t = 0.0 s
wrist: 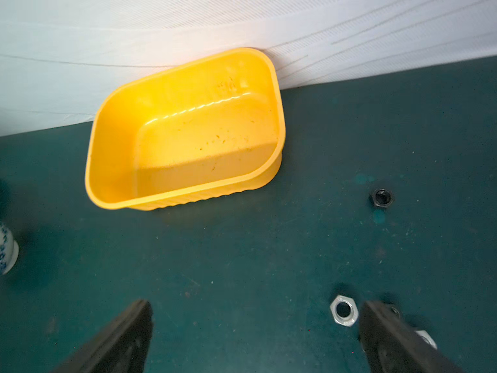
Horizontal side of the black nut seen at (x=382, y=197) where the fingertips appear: left
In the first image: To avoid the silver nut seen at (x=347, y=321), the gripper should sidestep left.
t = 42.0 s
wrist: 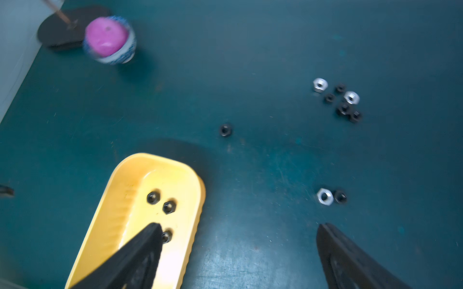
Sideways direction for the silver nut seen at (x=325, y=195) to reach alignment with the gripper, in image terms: left.
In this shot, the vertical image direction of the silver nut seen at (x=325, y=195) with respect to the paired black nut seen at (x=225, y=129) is down.
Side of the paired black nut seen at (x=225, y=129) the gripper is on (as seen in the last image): right
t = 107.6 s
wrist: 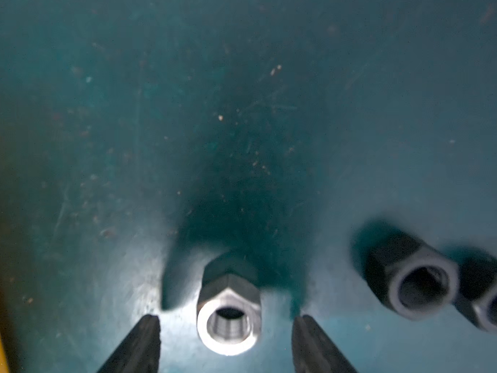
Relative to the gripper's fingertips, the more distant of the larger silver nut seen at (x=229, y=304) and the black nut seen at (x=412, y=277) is the black nut.
